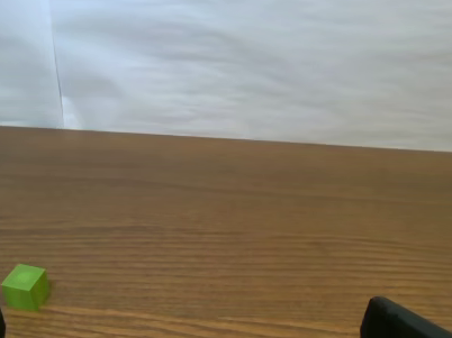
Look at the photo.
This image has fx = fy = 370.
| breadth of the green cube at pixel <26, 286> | 3.9 cm |
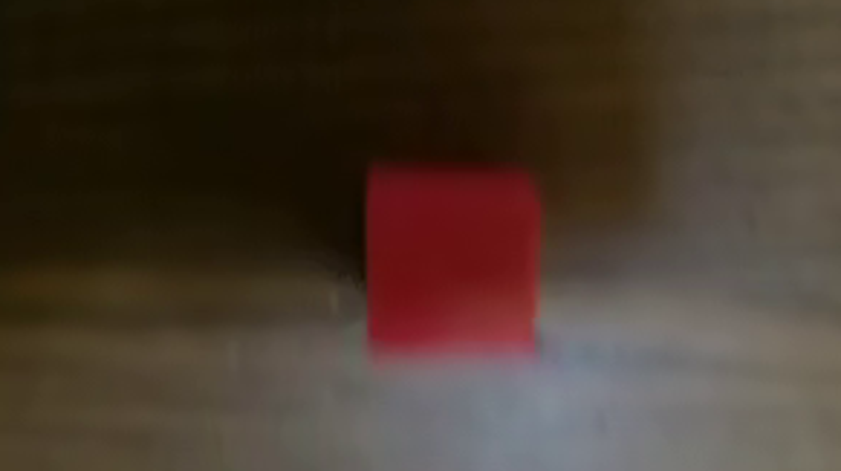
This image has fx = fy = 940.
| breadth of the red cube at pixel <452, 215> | 2.5 cm |
